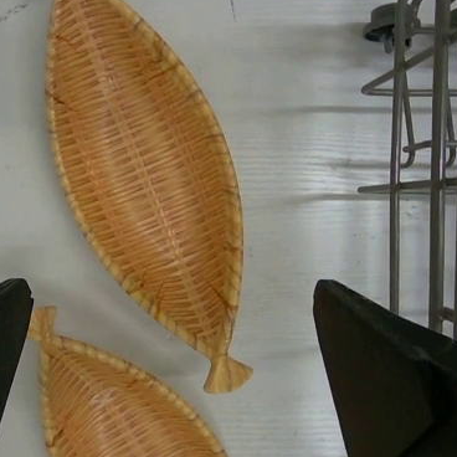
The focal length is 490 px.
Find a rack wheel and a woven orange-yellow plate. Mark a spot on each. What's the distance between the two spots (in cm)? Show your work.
Rack wheel: at (380, 31), depth: about 32.2 cm
Woven orange-yellow plate: at (137, 138), depth: about 32.8 cm
Difference in the image plane: about 17.8 cm
Depth difference = 32.8 - 32.2 = 0.6 cm
Distance = sqrt(difference in the image plane^2 + depth difference^2) = sqrt(17.8^2 + 0.6^2) = 17.8 cm
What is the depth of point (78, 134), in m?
0.31
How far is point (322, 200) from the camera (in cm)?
34.6
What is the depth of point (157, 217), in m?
0.33
